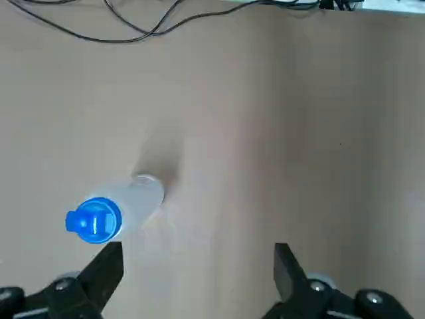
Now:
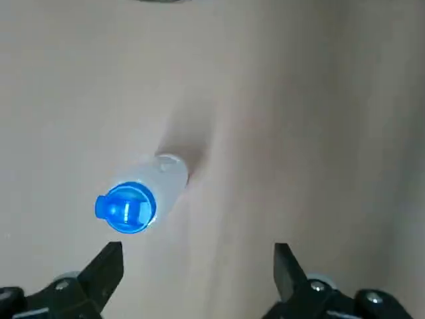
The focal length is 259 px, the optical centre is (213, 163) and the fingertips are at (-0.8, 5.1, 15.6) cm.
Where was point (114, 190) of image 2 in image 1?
[82, 205]
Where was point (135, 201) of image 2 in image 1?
[101, 213]
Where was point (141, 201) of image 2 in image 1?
[106, 213]
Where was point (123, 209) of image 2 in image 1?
[91, 222]
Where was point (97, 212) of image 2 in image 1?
[68, 226]
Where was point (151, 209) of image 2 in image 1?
[116, 220]
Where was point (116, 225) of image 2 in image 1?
[86, 237]
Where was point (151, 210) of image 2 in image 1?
[116, 220]
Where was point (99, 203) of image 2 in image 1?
[69, 217]
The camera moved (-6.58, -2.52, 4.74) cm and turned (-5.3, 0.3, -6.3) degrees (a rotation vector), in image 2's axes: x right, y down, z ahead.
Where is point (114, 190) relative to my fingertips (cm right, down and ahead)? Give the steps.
Match in image 1: (82, 205)
Lens distortion: small
Without the rotation = (82, 205) rotated by (5.3, -0.3, 6.3) degrees = (79, 166)
Parallax in x = 79 − 114 = -35 px
Pixels from centre = 79 − 213 = -134 px
Depth = (focal length × move right − pixels from centre × move ahead) / parallax = (259 × (-6.58) − (-134) × 4.74) / (-35) = (-1704.22 − (-635.16)) / (-35) = -1069.06 / (-35) = 30.5 cm
Right of the camera = (x − centre x) × depth / focal length = (114 − 213) × 30.5 / 259 = -11.7 cm
Down from the camera = (y − centre y) × depth / focal length = (190 − 163) × 30.5 / 259 = 3.2 cm
Offset = (right, down, depth) − fingertips = (-11.7, 3.2, 30.5) − (-0.8, 5.1, 15.6) = (-10.9, -1.9, 14.9) cm
Between the fingers? no
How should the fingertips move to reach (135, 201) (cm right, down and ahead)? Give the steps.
Match in image 1: (101, 213)
Lens distortion: small
Without the rotation = (101, 213) rotated by (5.3, -0.3, 6.3) degrees = (97, 176)
Parallax in x = 97 − 135 = -38 px
Pixels from centre = 97 − 213 = -116 px
Depth = (focal length × move right − pixels from centre × move ahead) / parallax = (259 × (-6.58) − (-116) × 4.74) / (-38) = (-1704.22 − (-549.84)) / (-38) = -1154.38 / (-38) = 30.4 cm
Right of the camera = (x − centre x) × depth / focal length = (135 − 213) × 30.4 / 259 = -9.2 cm
Down from the camera = (y − centre y) × depth / focal length = (201 − 163) × 30.4 / 259 = 4.5 cm
Offset = (right, down, depth) − fingertips = (-9.2, 4.5, 30.4) − (-0.8, 5.1, 15.6) = (-8.4, -0.6, 14.8) cm
Between the fingers? no
